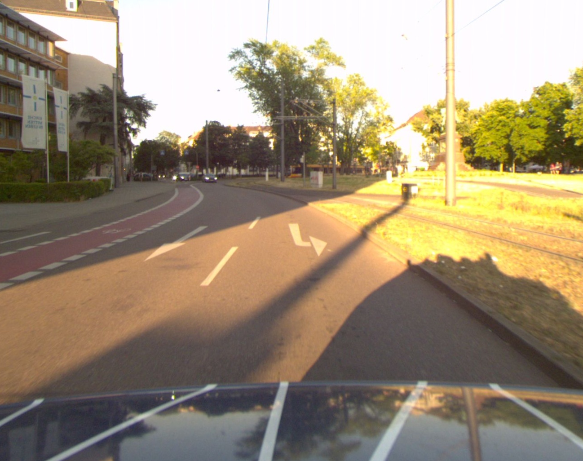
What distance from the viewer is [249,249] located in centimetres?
918

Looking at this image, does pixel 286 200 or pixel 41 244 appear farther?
pixel 286 200

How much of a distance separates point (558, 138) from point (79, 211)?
68623 millimetres

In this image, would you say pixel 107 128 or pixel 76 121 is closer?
pixel 107 128

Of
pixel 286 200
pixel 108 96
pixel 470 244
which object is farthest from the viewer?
pixel 108 96

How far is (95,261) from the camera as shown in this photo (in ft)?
27.5

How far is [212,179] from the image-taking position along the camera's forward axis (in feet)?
206

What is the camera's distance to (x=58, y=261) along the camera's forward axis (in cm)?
852

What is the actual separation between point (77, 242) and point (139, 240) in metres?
1.60

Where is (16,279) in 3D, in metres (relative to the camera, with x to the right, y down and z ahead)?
(-4.72, 0.80, 7.08)

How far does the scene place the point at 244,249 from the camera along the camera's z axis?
30.2 feet

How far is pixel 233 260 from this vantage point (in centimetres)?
820

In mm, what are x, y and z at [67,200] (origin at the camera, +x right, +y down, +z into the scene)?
(-12435, -1713, 22276)

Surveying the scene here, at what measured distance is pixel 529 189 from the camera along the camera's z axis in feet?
87.1

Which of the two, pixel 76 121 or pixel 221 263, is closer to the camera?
pixel 221 263

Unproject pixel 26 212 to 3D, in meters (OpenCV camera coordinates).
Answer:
(-11.85, -0.84, 18.02)

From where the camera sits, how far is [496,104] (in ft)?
246

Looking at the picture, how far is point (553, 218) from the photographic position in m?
13.7

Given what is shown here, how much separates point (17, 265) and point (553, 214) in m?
15.6

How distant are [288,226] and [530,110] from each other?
71.4 m

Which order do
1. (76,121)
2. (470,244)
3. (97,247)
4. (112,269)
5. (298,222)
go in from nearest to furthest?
1. (112,269)
2. (470,244)
3. (97,247)
4. (298,222)
5. (76,121)

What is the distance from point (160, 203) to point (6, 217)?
813 cm

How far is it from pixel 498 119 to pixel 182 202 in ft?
234
